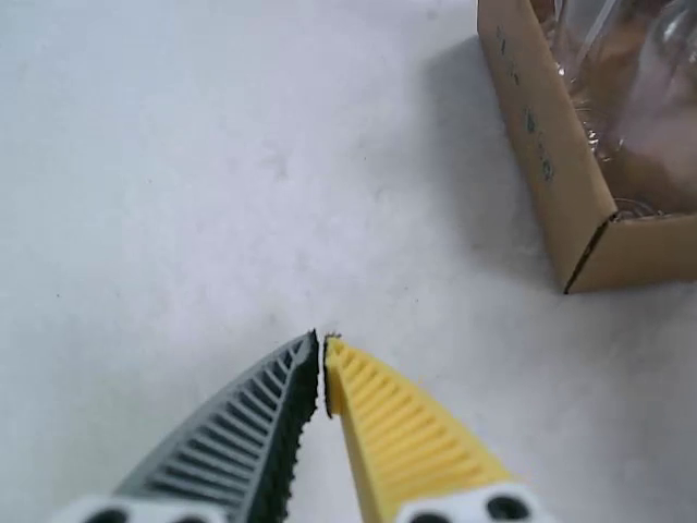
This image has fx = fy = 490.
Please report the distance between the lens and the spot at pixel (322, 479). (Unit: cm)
That's 17.5 centimetres.

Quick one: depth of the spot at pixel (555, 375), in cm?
Estimated at 17.6 centimetres.

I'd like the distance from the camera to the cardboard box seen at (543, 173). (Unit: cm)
I'd estimate 19.9 centimetres.

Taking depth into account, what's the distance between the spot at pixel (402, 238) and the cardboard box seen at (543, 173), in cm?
That's roughly 6.3 centimetres.

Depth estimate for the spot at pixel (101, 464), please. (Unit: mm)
The camera is 193 millimetres from the spot at pixel (101, 464).

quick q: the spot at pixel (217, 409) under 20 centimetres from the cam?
yes

